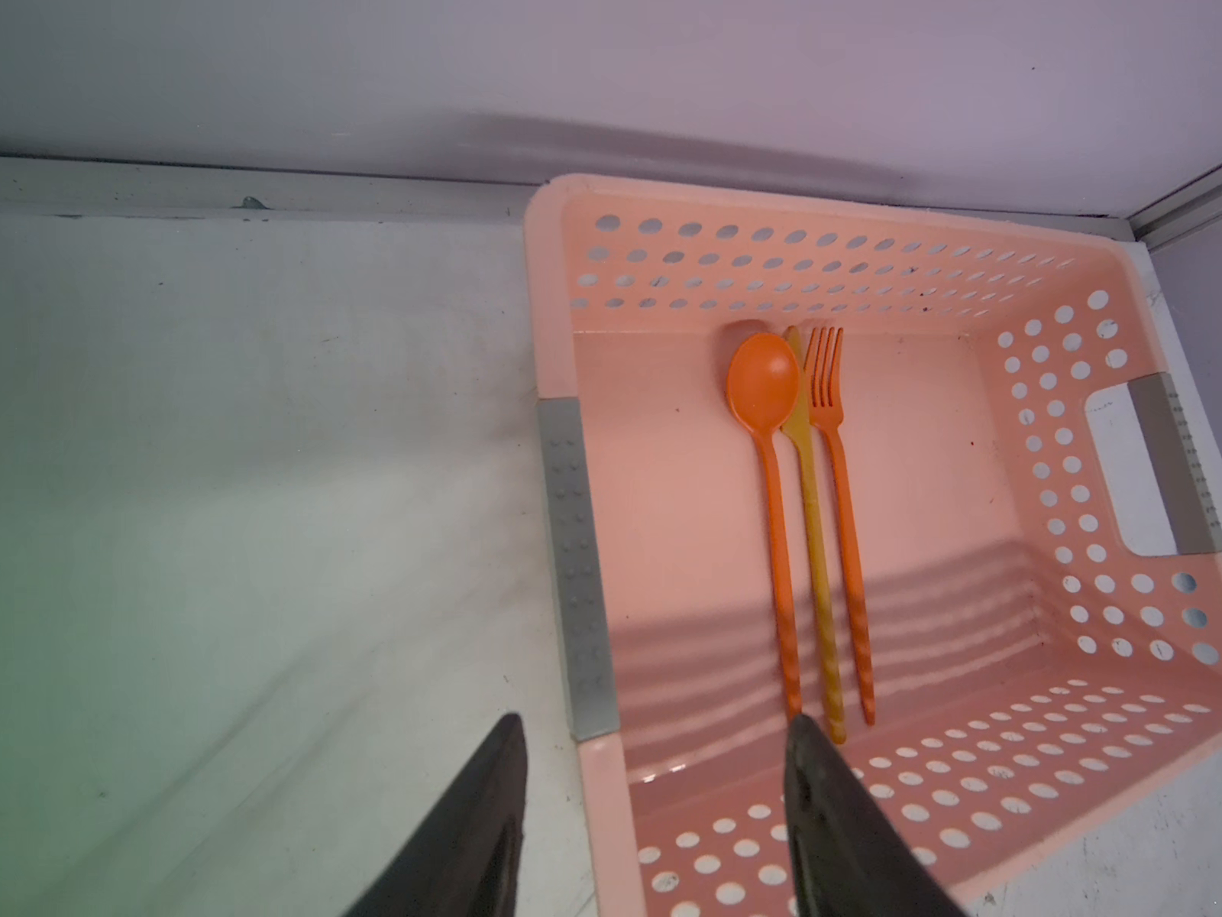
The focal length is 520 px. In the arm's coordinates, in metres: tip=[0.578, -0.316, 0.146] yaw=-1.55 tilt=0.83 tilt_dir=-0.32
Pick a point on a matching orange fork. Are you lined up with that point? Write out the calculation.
Matching orange fork: at (841, 491)
Spot straight below the gripper: (610, 720)
Offset right in the picture ≈ 0.135 m
Offset up in the picture ≈ 0.077 m
Picture right, in the arm's axes = (cos(yaw), sin(yaw)) = (cos(-1.55), sin(-1.55)) = (0.021, -1.000)
Picture up, in the arm's axes = (-sin(yaw), cos(yaw)) = (1.000, 0.021)
Move = offset right × picture right + offset up × picture up = 0.135 × (0.021, -1.000) + 0.077 × (1.000, 0.021) = (0.080, -0.133) m
Target = tip + move = (0.578, -0.316) + (0.080, -0.133) = (0.658, -0.449) m
Distance to move = √(0.080² + (-0.133)²) = 0.155 m
Lined up (within 0.02 m)? 0.155 ≥ 0.02, so no
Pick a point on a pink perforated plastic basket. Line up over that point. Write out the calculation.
Pink perforated plastic basket: at (814, 262)
Spot straight below the gripper: (610, 720)
Offset right in the picture ≈ 0.090 m
Offset up in the picture ≈ 0.154 m
Picture right, in the arm's axes = (cos(yaw), sin(yaw)) = (cos(-1.55), sin(-1.55)) = (0.021, -1.000)
Picture up, in the arm's axes = (-sin(yaw), cos(yaw)) = (1.000, 0.021)
Move = offset right × picture right + offset up × picture up = 0.090 × (0.021, -1.000) + 0.154 × (1.000, 0.021) = (0.156, -0.087) m
Target = tip + move = (0.578, -0.316) + (0.156, -0.087) = (0.734, -0.403) m
Distance to move = √(0.156² + (-0.087)²) = 0.179 m
Lined up already (within 0.02 m)? 0.179 ≥ 0.02, so no
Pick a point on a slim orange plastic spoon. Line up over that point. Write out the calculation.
Slim orange plastic spoon: at (774, 509)
Spot straight below the gripper: (610, 720)
Offset right in the picture ≈ 0.095 m
Offset up in the picture ≈ 0.067 m
Picture right, in the arm's axes = (cos(yaw), sin(yaw)) = (cos(-1.55), sin(-1.55)) = (0.021, -1.000)
Picture up, in the arm's axes = (-sin(yaw), cos(yaw)) = (1.000, 0.021)
Move = offset right × picture right + offset up × picture up = 0.095 × (0.021, -1.000) + 0.067 × (1.000, 0.021) = (0.069, -0.094) m
Target = tip + move = (0.578, -0.316) + (0.069, -0.094) = (0.647, -0.410) m
Distance to move = √(0.069² + (-0.094)²) = 0.117 m
Lined up already (within 0.02 m)? 0.117 ≥ 0.02, so no
